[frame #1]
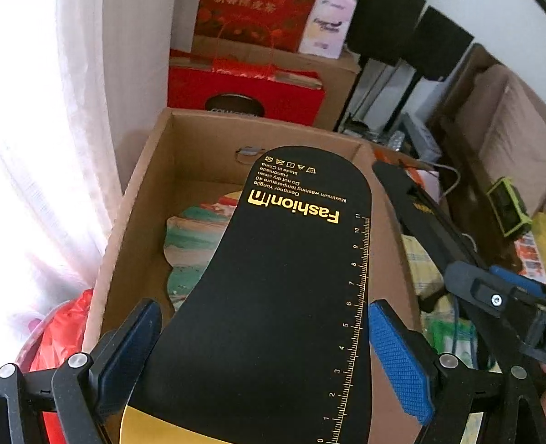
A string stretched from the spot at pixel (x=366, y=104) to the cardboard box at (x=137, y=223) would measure 104.4 cm.
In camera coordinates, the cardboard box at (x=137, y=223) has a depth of 21.4 cm.
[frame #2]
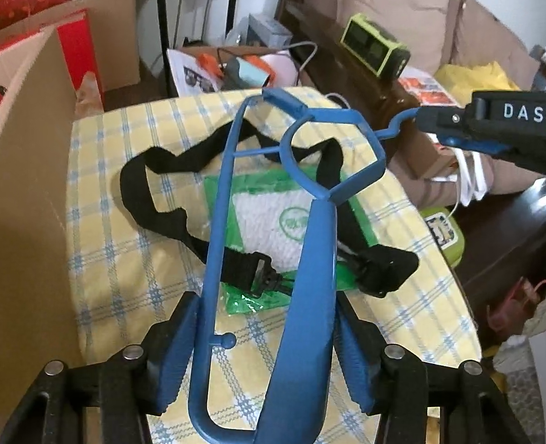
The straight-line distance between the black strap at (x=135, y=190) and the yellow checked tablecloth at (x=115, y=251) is 5.1 cm.
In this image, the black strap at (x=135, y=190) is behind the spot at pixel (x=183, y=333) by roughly 11.3 cm.
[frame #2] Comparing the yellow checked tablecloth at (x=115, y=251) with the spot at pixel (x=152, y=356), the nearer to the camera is the spot at pixel (x=152, y=356).
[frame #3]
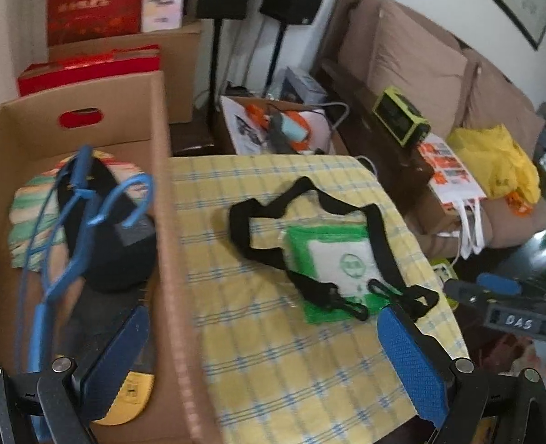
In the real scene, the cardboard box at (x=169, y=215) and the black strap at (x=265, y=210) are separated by 17.6 cm, point to point.
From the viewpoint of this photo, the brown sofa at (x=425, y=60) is 80.2 cm away.
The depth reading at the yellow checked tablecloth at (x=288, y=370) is 23.6 cm.
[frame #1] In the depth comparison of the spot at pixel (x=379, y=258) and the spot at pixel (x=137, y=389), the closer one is the spot at pixel (x=137, y=389).
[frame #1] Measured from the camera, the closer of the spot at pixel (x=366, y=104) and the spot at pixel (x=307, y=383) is the spot at pixel (x=307, y=383).
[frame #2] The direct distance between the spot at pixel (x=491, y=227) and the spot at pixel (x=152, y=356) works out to 172.3 cm.
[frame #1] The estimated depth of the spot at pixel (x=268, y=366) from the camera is 9.5 cm.
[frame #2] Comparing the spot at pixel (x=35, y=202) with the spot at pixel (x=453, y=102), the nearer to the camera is the spot at pixel (x=35, y=202).
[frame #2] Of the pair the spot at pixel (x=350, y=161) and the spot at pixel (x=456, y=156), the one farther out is the spot at pixel (x=456, y=156).
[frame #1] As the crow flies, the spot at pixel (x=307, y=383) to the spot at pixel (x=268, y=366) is 1.6 cm.
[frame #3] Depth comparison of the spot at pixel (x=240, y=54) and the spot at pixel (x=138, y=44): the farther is the spot at pixel (x=240, y=54).
